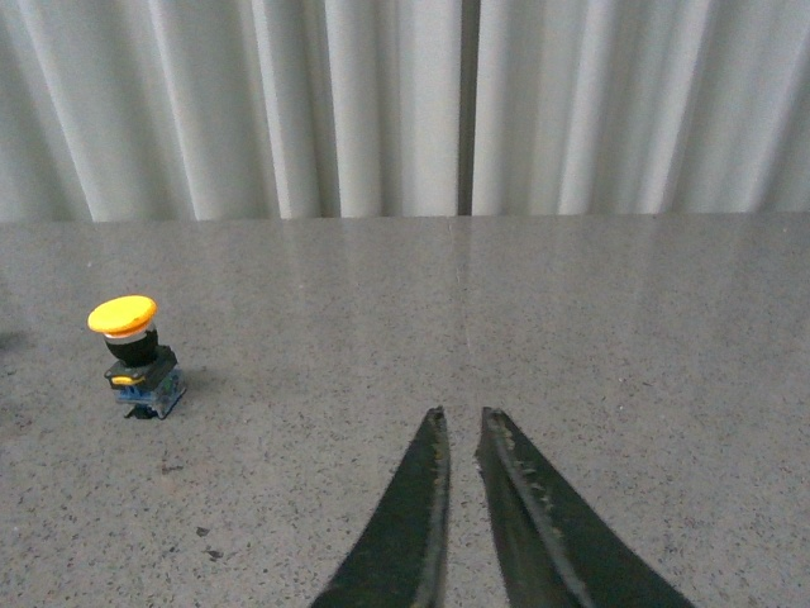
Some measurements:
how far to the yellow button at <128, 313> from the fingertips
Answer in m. It's 0.267 metres.
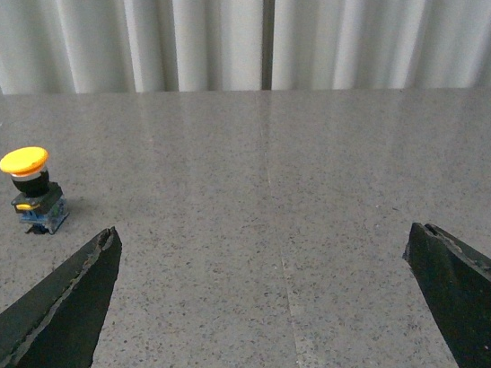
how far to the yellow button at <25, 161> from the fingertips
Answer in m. It's 0.267 metres.
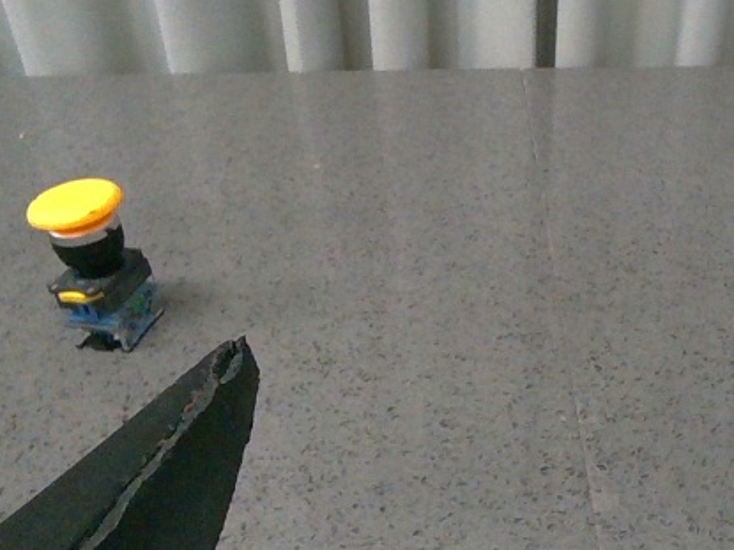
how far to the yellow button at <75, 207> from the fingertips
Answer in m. It's 0.268 metres.
